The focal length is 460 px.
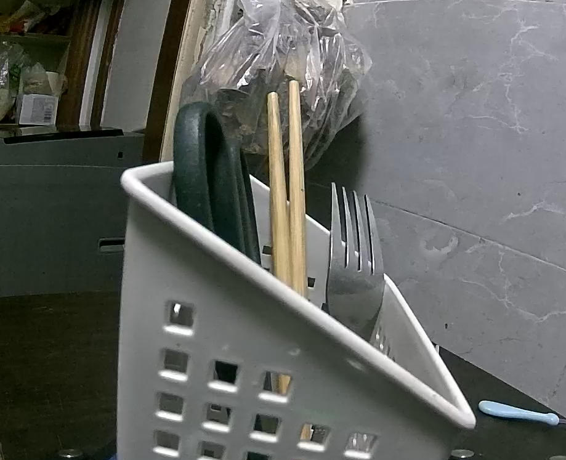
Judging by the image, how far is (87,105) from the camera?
173.9 centimetres

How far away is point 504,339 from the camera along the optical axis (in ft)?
1.553

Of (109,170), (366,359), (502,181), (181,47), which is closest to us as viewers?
(366,359)

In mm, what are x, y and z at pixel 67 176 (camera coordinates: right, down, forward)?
(-502, -146, 1003)

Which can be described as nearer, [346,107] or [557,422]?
[557,422]

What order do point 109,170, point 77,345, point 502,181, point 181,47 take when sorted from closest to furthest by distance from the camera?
point 77,345, point 502,181, point 181,47, point 109,170

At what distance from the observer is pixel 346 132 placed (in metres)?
0.682

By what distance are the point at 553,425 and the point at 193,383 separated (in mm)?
439

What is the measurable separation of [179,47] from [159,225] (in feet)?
2.601

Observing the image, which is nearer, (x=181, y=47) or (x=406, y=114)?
(x=406, y=114)

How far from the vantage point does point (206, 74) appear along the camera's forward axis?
0.512 metres

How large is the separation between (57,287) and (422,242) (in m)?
0.878

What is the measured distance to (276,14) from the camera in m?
0.535

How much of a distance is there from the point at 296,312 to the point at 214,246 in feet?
0.062

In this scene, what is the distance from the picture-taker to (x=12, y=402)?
0.839 feet

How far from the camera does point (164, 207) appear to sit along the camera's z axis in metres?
0.079

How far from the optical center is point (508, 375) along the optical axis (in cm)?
46.5

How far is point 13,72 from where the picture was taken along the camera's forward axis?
1.594m

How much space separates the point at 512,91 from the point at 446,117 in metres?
0.096

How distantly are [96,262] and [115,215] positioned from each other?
12.7cm

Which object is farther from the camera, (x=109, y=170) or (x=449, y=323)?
(x=109, y=170)

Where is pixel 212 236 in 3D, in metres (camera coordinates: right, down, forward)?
(-0.012, 0.001, 0.080)

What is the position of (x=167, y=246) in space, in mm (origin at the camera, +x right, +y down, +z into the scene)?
(-21, 3, 82)
